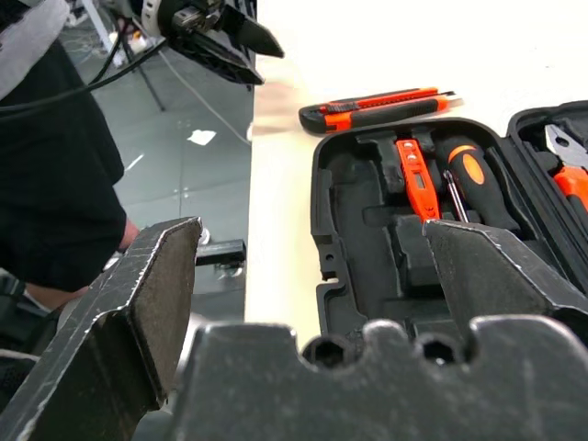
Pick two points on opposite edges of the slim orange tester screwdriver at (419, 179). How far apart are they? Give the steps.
Physical size ≈ 1.9 cm
Endpoints: (405, 183), (430, 176)
Apparent size = sqrt((430 - 405)^2 + (183 - 176)^2) = 26 px
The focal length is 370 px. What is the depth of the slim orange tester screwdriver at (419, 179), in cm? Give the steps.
Distance = focal length * physical size / apparent size = 370 * 1.9 / 26 = 27.0 cm
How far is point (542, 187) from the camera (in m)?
0.23
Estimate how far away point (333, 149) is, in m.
0.29
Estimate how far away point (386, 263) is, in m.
0.24
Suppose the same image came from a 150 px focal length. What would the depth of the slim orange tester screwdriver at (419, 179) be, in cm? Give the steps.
Distance = focal length * physical size / apparent size = 150 * 1.9 / 26 = 11.0 cm
